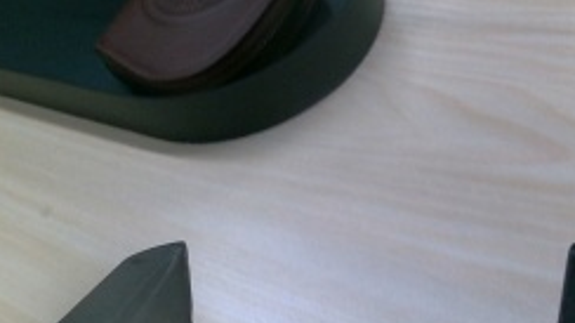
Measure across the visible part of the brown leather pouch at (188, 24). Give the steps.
Actual size ≈ 9.2 cm
Endpoints: (111, 24), (302, 24)
Size in the image = 302 - 111 = 191 px
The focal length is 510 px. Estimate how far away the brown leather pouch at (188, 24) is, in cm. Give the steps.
Distance = focal length × actual size / size in the image = 510 × 9.2 / 191 = 24.6 cm
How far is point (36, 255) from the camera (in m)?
0.222
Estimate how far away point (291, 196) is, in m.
0.204
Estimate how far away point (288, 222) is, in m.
0.198
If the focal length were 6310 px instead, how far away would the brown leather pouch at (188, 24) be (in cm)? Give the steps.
Distance = focal length × actual size / size in the image = 6310 × 9.2 / 191 = 303.9 cm
